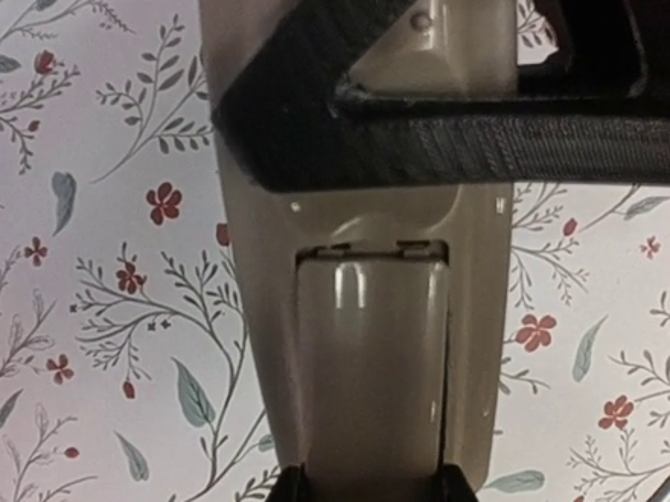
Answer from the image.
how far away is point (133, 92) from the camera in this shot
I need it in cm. 21
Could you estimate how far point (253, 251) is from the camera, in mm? 83
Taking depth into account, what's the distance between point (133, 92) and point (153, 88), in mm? 9
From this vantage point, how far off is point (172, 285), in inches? 8
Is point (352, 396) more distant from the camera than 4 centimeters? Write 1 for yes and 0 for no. 1
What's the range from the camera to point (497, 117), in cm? 6
